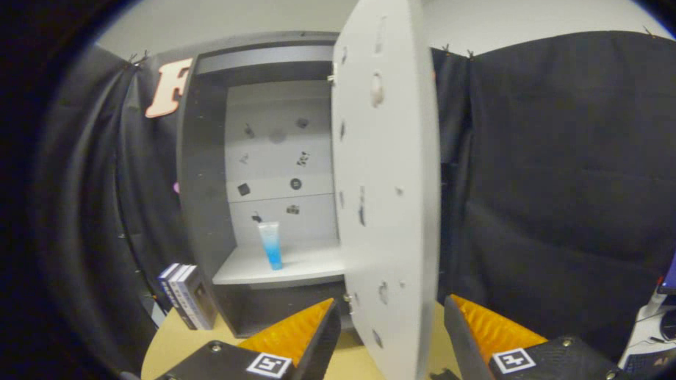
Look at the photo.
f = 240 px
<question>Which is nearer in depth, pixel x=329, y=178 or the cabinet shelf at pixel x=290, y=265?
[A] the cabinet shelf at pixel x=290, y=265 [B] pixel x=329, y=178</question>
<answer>A</answer>
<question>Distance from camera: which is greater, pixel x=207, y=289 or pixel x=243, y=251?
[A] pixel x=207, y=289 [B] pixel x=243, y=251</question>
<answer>B</answer>
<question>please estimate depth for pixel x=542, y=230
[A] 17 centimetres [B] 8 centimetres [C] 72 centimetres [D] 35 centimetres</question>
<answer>C</answer>
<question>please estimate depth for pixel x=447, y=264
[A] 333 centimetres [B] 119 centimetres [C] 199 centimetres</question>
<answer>B</answer>
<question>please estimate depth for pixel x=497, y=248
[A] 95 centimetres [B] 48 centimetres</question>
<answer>A</answer>
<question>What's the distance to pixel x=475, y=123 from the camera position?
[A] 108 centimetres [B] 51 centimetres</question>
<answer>A</answer>
